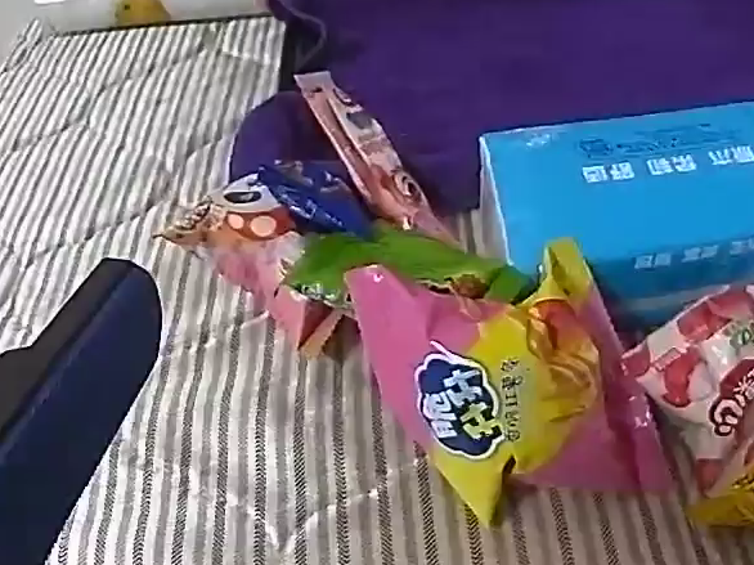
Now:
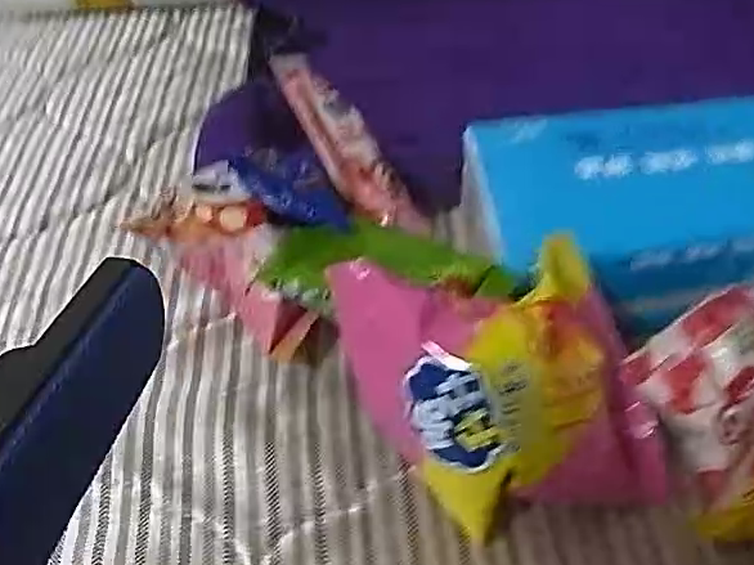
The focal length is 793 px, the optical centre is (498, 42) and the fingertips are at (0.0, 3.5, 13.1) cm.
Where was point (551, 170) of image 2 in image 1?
[559, 176]
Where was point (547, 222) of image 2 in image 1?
[552, 227]
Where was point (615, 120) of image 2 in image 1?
[626, 125]
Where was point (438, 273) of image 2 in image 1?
[450, 276]
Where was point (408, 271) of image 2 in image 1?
[421, 275]
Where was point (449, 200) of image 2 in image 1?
[469, 203]
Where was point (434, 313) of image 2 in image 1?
[440, 315]
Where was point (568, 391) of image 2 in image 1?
[565, 386]
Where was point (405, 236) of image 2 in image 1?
[425, 239]
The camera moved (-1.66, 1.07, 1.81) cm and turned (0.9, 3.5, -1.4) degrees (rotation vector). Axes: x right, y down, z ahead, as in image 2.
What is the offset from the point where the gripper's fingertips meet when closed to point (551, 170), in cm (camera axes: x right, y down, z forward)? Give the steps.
Same point in image 1: (559, 176)
Lens distortion: small
With the camera's turn undone = (559, 176) rotated by (-0.9, -3.5, 1.4) degrees = (507, 189)
Parallax in x = 507 - 551 = -44 px
Pixels from centre = 507 - 498 = 9 px
Depth = (focal length * move right - pixels from centre * move ahead) / parallax = (793 * (-1.66) - 9 * 1.81) / (-44) = (-1316.38 - 16.29) / (-44) = -1332.67 / (-44) = 30.3 cm
Right of the camera = (x - centre x) * depth / focal length = (551 - 498) * 30.3 / 793 = 2.0 cm
Down from the camera = (y - centre y) * depth / focal length = (170 - 42) * 30.3 / 793 = 4.9 cm
From the fingertips = (right, down, depth) - fingertips = (2.0, 4.9, 30.3) - (0.0, 3.5, 13.1) = (2.0, 1.4, 17.2) cm
If I closed now, would that point be between the fingertips? no
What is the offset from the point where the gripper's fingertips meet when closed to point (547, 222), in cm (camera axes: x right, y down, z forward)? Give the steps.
Same point in image 1: (552, 227)
Lens distortion: small
With the camera's turn undone = (552, 227) rotated by (-0.9, -3.5, 1.4) degrees = (499, 240)
Parallax in x = 499 - 547 = -48 px
Pixels from centre = 499 - 498 = 1 px
Depth = (focal length * move right - pixels from centre * move ahead) / parallax = (793 * (-1.66) - 1 * 1.81) / (-48) = (-1316.38 - 1.81) / (-48) = -1318.19 / (-48) = 27.5 cm
Right of the camera = (x - centre x) * depth / focal length = (547 - 498) * 27.5 / 793 = 1.7 cm
Down from the camera = (y - centre y) * depth / focal length = (222 - 42) * 27.5 / 793 = 6.2 cm
From the fingertips = (right, down, depth) - fingertips = (1.7, 6.2, 27.5) - (0.0, 3.5, 13.1) = (1.7, 2.7, 14.4) cm
If I closed now, would that point be between the fingertips? no
